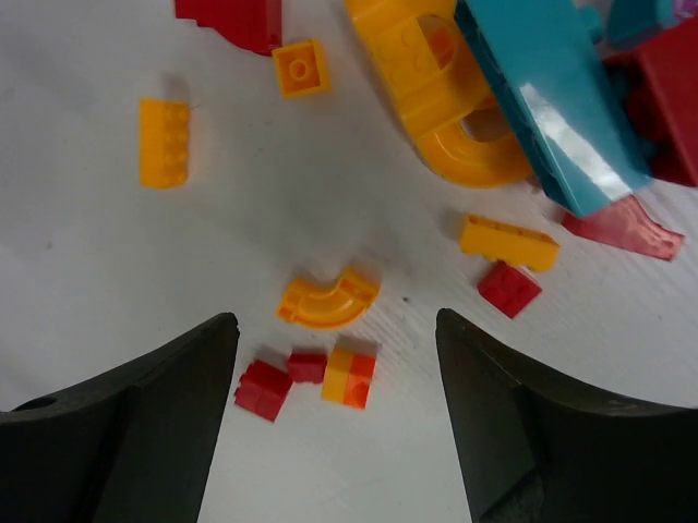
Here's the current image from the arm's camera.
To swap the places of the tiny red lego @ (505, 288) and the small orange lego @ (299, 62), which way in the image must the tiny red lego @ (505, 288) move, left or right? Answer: Left
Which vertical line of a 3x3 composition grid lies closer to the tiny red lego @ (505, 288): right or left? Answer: Right
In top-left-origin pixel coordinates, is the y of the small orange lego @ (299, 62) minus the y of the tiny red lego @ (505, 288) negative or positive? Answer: Negative
